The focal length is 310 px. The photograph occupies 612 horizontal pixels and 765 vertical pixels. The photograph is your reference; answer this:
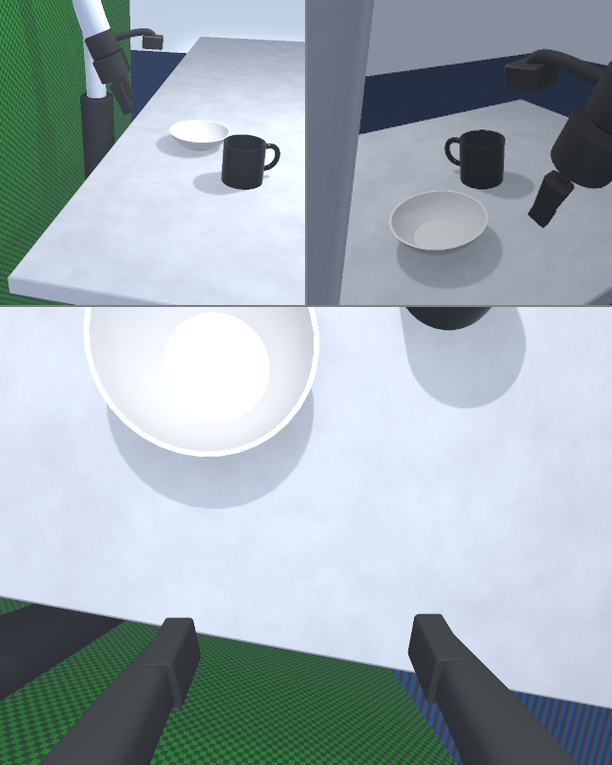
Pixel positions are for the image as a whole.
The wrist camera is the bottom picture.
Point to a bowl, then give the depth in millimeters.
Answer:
[202,372], 207 millimeters

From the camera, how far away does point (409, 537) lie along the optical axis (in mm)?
227

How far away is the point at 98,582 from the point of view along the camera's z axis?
0.214 meters

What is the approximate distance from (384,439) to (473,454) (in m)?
0.067

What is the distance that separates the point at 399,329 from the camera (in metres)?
0.218

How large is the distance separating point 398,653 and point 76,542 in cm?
24.3

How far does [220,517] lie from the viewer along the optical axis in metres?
0.217

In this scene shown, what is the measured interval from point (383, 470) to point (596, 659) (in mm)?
226

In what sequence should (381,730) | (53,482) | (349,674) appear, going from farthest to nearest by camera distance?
(349,674), (381,730), (53,482)

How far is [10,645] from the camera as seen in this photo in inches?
13.10

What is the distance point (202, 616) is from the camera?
0.220m

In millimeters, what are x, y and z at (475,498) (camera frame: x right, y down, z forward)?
(125, -28, 229)

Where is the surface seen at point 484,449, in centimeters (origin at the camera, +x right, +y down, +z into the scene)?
(13.2, -6.4, 22.7)

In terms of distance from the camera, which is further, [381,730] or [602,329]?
[381,730]

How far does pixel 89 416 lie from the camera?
0.208 metres

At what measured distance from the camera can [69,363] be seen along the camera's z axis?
0.205m

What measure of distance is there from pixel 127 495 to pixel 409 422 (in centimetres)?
20.5

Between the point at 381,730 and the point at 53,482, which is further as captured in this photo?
the point at 381,730
